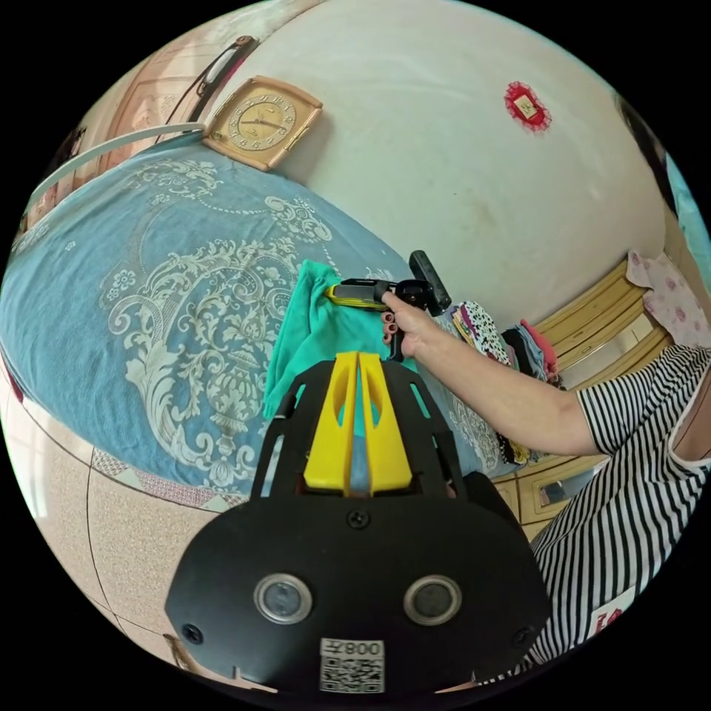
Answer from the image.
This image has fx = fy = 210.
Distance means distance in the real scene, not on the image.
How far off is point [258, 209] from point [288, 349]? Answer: 67.5 centimetres
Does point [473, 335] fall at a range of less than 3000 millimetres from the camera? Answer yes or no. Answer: yes
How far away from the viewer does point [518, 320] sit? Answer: 204.0 centimetres
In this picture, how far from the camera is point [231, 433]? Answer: 29.7 centimetres
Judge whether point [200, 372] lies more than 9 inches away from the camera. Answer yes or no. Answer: yes
